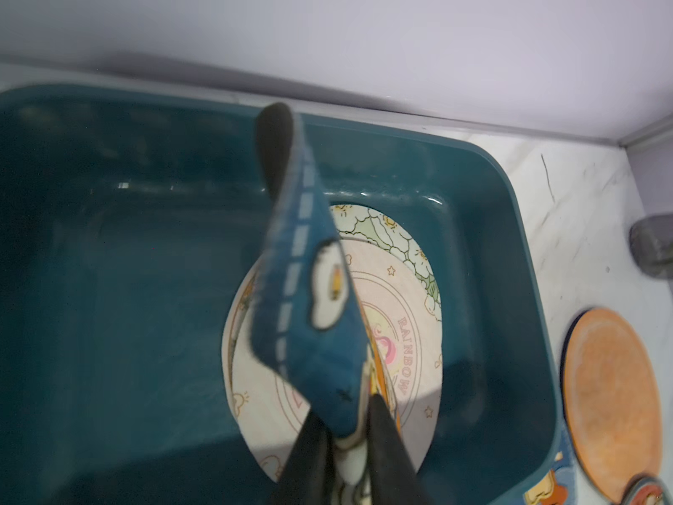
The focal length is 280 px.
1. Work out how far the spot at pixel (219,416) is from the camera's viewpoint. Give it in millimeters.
approx. 191 millimeters
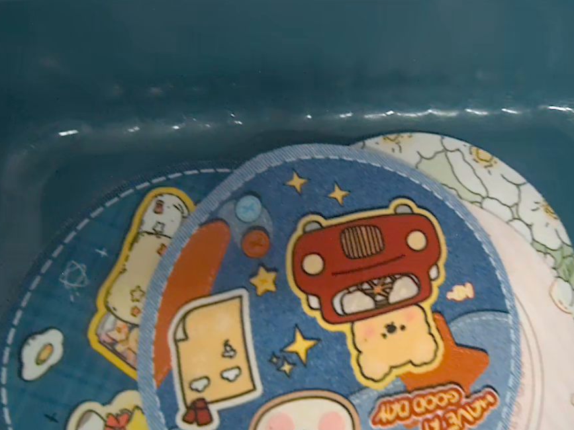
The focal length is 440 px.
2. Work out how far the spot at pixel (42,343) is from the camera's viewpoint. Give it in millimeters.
approx. 217 millimeters
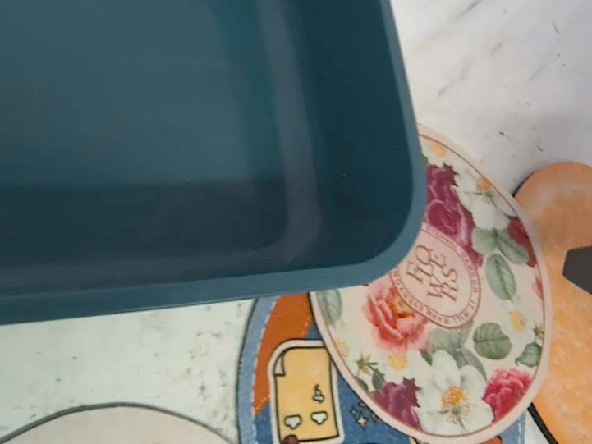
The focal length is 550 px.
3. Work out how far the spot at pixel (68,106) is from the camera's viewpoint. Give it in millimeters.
approx. 242 millimeters
